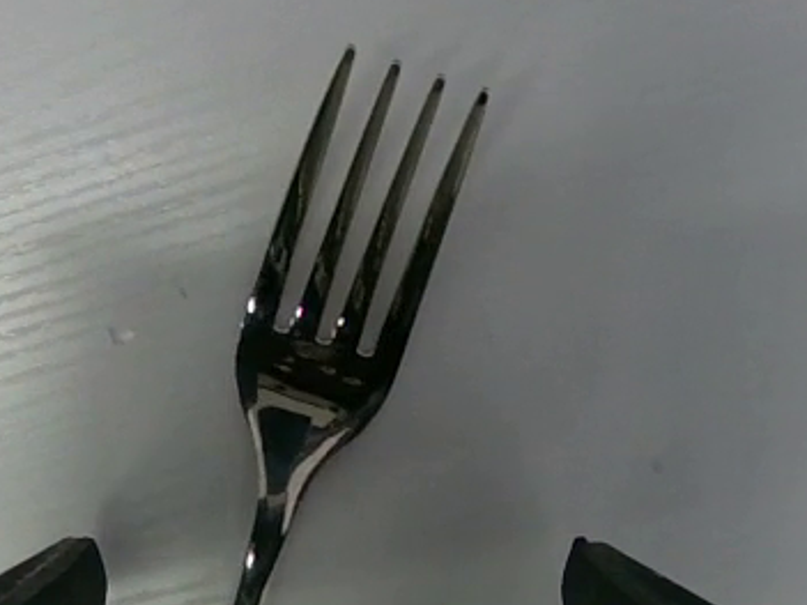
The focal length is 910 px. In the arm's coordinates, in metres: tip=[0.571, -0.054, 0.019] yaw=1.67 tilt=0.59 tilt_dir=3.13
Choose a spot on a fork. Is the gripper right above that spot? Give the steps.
Fork: pixel (313, 389)
Spot straight below the gripper: (325, 539)
Error right in the image ≈ -0.001 m
Error up in the image ≈ 0.027 m
Image right, in the arm's axes = (cos(yaw), sin(yaw)) = (cos(1.67), sin(1.67)) = (-0.099, 0.995)
Image up, in the arm's axes = (-sin(yaw), cos(yaw)) = (-0.995, -0.099)
Move = error right · image right + error up · image up = -0.001 · (-0.099, 0.995) + 0.027 · (-0.995, -0.099) = (-0.027, -0.004) m
Goal = tip + move = (0.571, -0.054) + (-0.027, -0.004) = (0.544, -0.058) m
Length of the move = √((-0.027)² + (-0.004)²) = 0.027 m
Lined up (within 0.02 m)? 0.027 ≥ 0.02, so no
